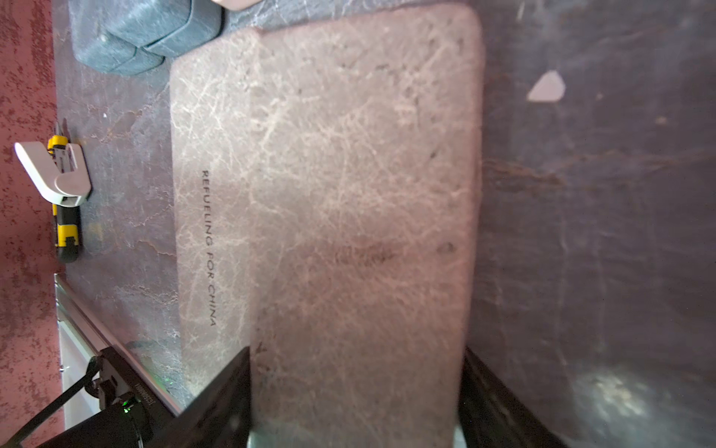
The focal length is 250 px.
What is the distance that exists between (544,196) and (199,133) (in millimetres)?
134

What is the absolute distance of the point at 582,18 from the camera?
2.81 inches

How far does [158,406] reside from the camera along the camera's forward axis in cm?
23.3

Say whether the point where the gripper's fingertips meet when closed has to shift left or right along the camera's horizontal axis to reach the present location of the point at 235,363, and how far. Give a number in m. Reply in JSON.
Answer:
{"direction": "left", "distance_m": 0.039}

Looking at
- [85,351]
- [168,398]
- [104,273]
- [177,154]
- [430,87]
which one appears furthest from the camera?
[85,351]

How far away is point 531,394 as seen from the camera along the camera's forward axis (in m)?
0.09

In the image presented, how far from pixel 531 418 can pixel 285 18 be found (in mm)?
172

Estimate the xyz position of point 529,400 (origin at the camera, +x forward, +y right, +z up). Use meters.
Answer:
(0.086, 0.061, -0.058)

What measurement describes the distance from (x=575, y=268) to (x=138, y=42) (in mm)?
235

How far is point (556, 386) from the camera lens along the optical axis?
8.2cm

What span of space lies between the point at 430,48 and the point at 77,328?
540 mm

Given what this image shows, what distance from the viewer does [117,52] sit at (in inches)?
6.34

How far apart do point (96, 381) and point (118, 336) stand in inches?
1.94

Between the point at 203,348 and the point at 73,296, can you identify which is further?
the point at 73,296

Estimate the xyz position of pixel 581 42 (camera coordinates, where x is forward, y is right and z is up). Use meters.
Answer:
(0.072, 0.066, 0.048)

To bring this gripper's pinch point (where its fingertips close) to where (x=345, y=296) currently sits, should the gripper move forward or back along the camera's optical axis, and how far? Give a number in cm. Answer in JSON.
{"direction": "back", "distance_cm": 1.8}

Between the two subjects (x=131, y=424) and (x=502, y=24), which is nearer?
(x=502, y=24)

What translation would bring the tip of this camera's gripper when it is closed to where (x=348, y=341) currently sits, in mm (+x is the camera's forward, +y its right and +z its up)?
(-17, -2, 15)

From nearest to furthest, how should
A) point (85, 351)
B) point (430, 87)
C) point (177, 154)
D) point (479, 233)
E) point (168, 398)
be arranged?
1. point (430, 87)
2. point (479, 233)
3. point (177, 154)
4. point (168, 398)
5. point (85, 351)

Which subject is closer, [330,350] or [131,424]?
[330,350]

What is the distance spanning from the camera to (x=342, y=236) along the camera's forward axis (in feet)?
0.25

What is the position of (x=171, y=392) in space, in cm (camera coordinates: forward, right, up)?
(22.8, -16.6, -14.6)

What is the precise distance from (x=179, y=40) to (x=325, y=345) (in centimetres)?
17.4

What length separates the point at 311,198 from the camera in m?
0.08

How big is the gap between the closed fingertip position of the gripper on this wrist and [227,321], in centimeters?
6.0

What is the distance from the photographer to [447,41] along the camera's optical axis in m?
0.06

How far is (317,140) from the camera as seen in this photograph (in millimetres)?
78
